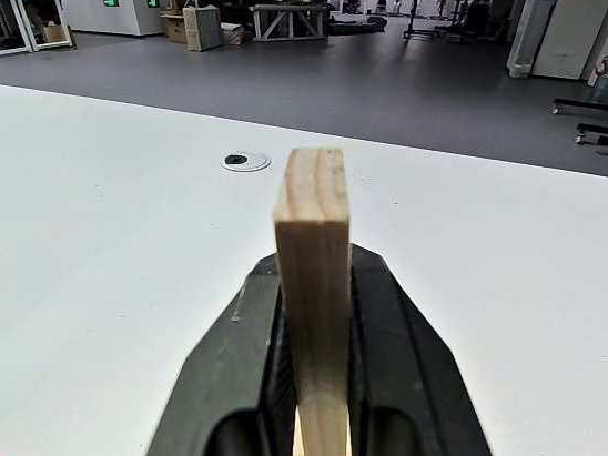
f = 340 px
Camera distance of the surface at (12,275) (cm)? It's 23.0 centimetres away.
Work out how far the crossbar located at (313,222) is from the camera's viewpoint. [cm] Roughly 5.7 centimetres from the viewpoint.
camera distance: the surface at (239,323) less than the surface at (117,402)? Reply YES or NO. YES.
